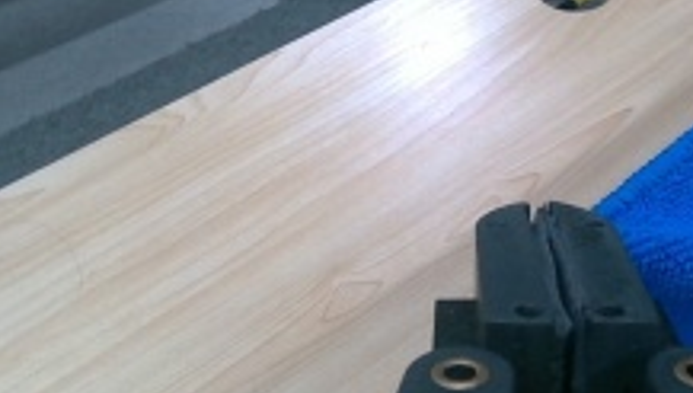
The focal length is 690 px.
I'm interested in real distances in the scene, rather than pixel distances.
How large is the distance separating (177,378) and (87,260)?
0.089m

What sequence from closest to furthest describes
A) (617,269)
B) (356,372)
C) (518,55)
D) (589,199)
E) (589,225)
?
(617,269)
(589,225)
(356,372)
(589,199)
(518,55)

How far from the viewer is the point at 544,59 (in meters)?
0.403

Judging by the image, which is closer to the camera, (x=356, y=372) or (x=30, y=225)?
(x=356, y=372)

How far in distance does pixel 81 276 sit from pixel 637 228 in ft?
0.959

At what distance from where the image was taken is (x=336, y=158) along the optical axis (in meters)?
0.377

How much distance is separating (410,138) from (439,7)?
123mm

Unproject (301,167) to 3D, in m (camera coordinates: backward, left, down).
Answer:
(-0.377, 0.022, -0.015)

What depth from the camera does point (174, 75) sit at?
4.776ft

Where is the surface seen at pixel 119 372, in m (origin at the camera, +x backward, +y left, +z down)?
(-0.313, 0.095, 0.076)

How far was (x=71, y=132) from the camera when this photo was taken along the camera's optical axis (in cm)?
138.4

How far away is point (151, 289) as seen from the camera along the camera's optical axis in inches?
13.40

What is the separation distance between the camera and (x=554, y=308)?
8.3 centimetres

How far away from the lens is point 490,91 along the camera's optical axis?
39.2 cm

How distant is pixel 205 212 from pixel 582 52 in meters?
0.234

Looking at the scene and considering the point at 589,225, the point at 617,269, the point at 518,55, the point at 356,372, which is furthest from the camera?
the point at 518,55

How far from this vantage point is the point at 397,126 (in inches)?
15.20

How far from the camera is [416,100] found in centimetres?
39.7

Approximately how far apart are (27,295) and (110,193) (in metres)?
0.066

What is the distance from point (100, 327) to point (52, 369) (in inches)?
0.98

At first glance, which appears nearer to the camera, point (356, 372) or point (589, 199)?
point (356, 372)

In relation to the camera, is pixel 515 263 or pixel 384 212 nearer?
pixel 515 263

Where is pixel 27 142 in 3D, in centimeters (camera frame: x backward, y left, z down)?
(-138.8, 57.6, -9.8)
